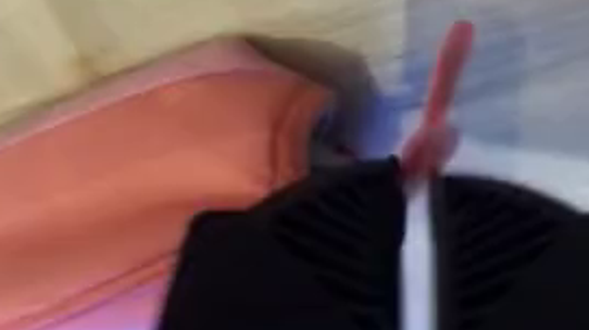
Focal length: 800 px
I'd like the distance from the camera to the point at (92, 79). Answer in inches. That's 11.5 inches.
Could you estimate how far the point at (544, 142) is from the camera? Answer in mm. The depth is 241 millimetres.
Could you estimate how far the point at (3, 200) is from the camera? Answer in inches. Roughly 10.4 inches.
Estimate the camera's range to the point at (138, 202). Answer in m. 0.228 metres, roughly.
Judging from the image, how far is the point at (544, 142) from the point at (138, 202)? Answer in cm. They're about 12.2 centimetres apart.
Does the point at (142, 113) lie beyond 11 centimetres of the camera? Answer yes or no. yes
